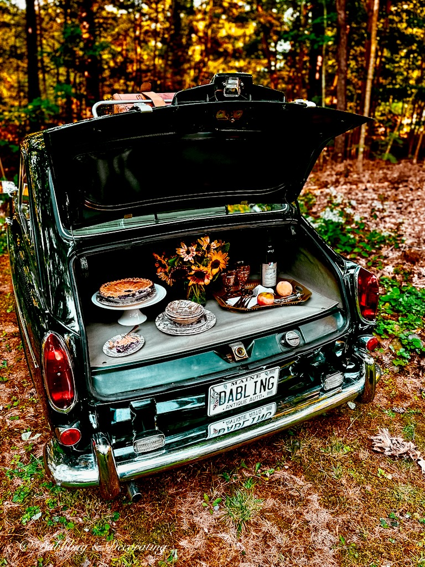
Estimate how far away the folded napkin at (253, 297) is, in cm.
268.2
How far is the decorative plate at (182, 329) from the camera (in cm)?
231.5
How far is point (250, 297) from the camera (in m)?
2.680
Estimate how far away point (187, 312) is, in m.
2.352
